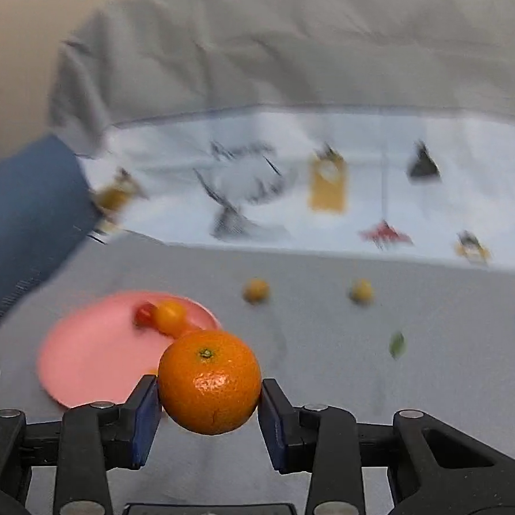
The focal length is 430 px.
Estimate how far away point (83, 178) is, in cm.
71.5
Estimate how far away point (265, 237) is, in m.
0.666
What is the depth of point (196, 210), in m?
0.754
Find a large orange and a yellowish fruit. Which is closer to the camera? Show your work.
Large orange: at (209, 377), depth ~ 12.3 cm
Yellowish fruit: at (257, 288), depth ~ 53.4 cm
Compare the depths: 12.3 < 53.4
Answer: large orange
